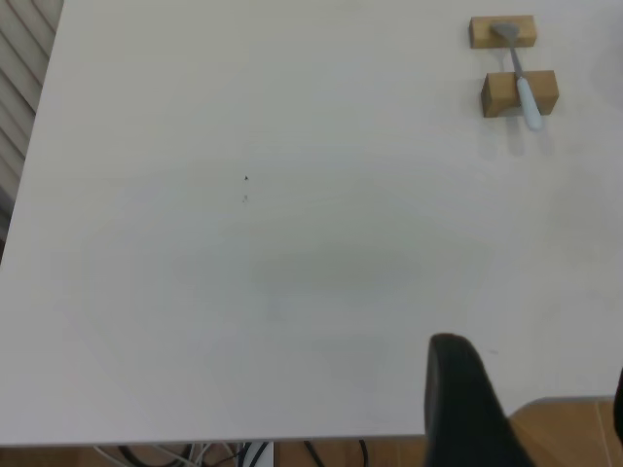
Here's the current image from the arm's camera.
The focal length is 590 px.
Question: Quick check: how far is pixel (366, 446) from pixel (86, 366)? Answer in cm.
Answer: 79 centimetres

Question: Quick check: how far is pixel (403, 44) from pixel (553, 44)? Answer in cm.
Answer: 15 centimetres

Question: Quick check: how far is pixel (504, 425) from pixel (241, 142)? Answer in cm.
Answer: 50 centimetres

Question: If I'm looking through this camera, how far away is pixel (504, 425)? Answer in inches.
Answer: 4 inches

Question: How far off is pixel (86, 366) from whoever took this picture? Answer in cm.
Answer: 48 centimetres

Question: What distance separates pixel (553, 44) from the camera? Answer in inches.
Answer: 23 inches

